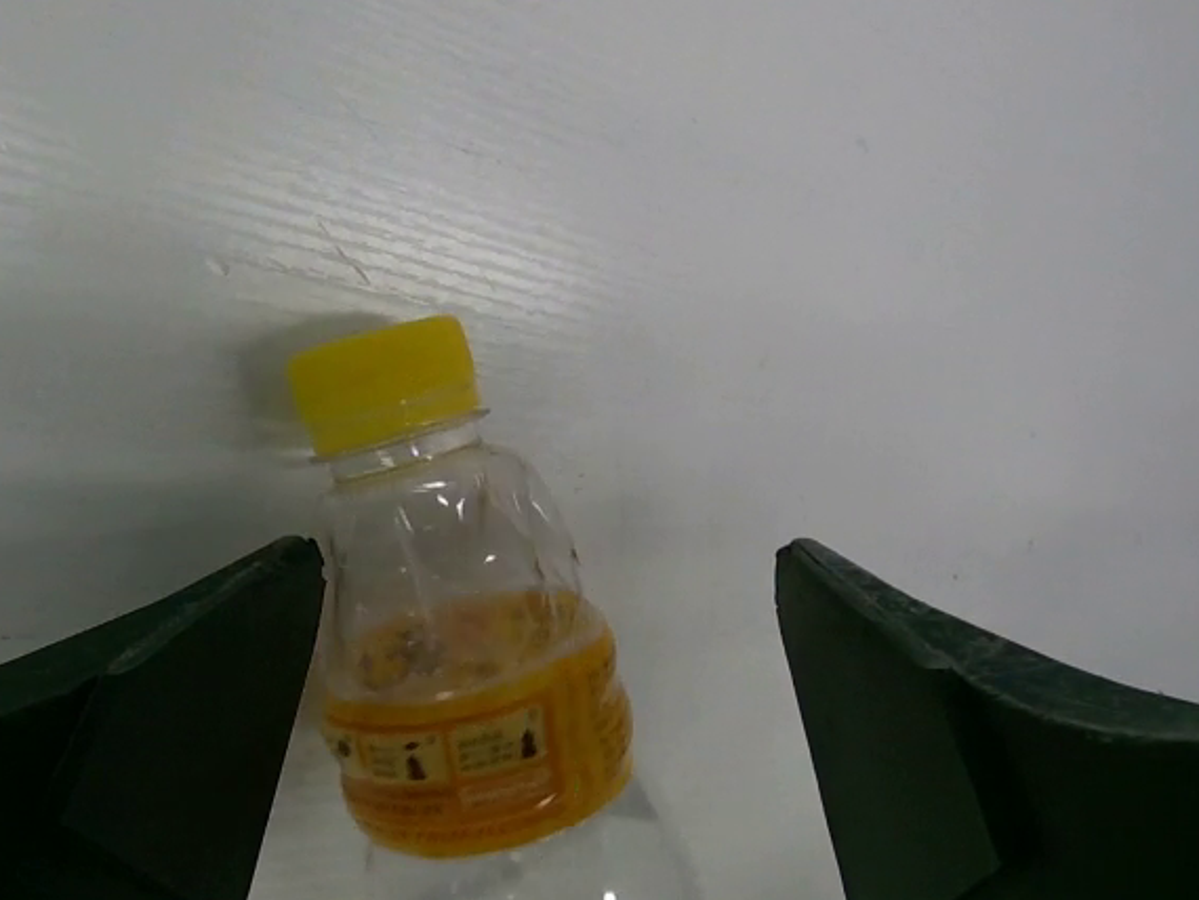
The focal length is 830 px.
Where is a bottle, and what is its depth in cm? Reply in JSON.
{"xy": [478, 707], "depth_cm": 12.9}
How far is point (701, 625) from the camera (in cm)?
22.7
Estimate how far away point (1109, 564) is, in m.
0.358
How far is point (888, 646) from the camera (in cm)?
9.8
